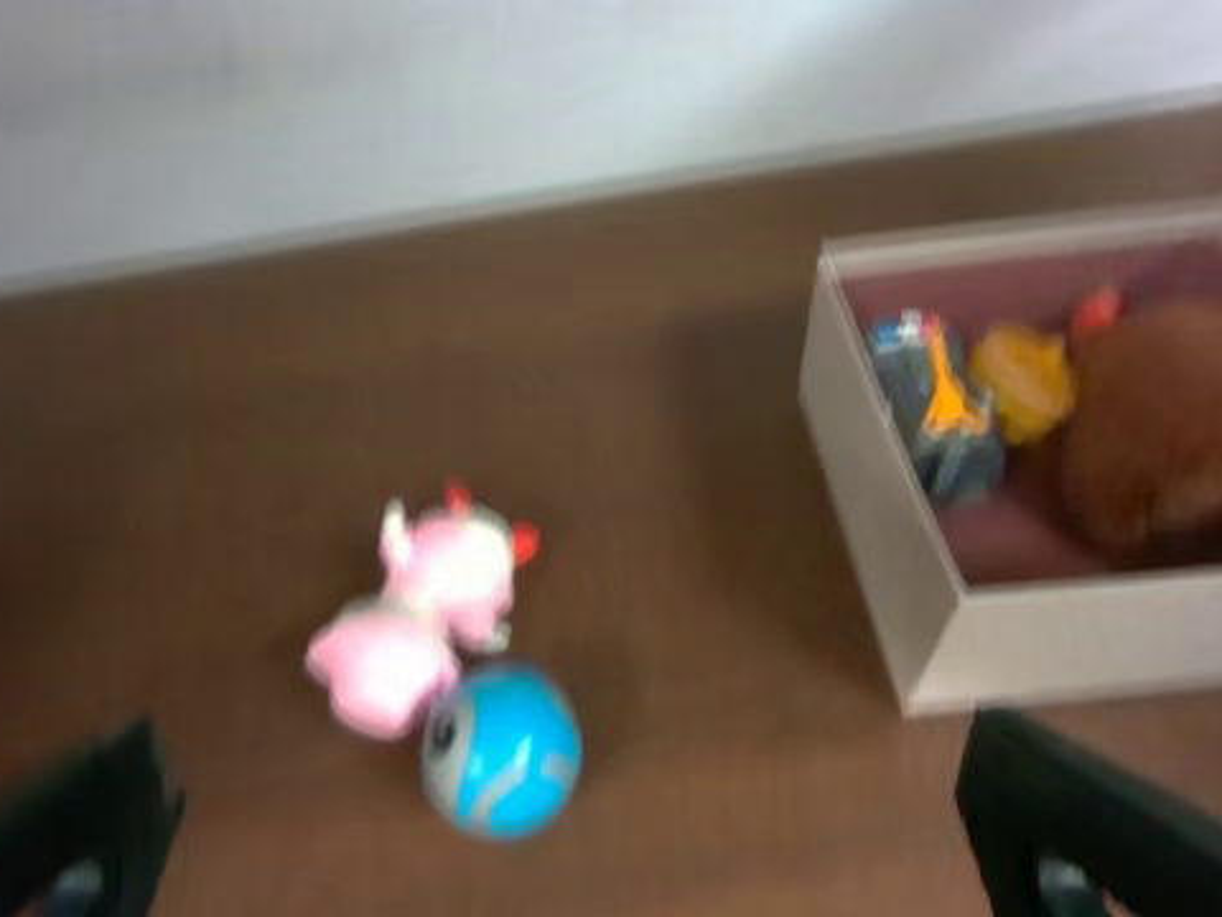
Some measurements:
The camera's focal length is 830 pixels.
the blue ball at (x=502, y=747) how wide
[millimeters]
57 millimeters
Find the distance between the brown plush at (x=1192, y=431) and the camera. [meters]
0.330 meters
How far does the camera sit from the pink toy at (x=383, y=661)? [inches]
12.6 inches
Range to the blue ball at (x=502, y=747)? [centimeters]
28.7 centimeters
